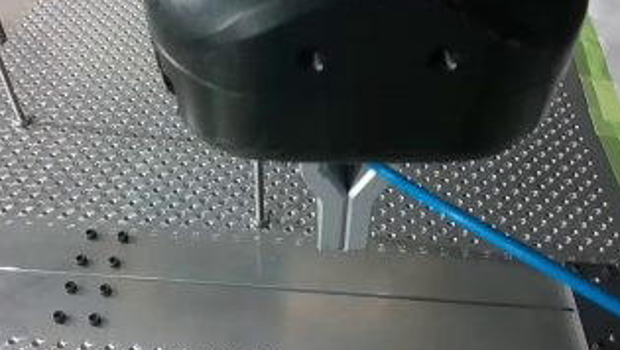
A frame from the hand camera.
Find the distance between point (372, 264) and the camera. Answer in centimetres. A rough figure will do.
Approximately 56 centimetres.
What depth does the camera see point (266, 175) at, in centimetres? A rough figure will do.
Approximately 64 centimetres.
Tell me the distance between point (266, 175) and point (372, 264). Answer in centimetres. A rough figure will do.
roughly 15 centimetres
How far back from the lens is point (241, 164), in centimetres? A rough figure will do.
65 centimetres or so.
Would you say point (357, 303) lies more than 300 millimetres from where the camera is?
yes
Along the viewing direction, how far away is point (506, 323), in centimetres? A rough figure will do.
52 centimetres or so.
